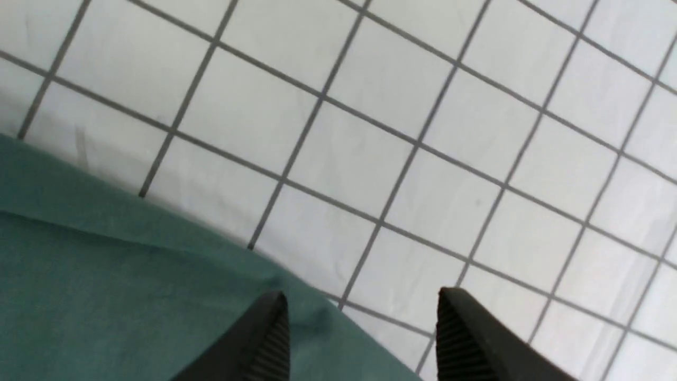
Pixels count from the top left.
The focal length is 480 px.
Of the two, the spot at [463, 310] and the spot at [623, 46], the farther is the spot at [623, 46].
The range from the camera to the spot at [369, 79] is 209 mm.
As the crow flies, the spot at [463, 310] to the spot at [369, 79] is 133 mm.
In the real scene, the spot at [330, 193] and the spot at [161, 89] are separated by 82 mm, point to point.
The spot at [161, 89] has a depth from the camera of 196 mm.
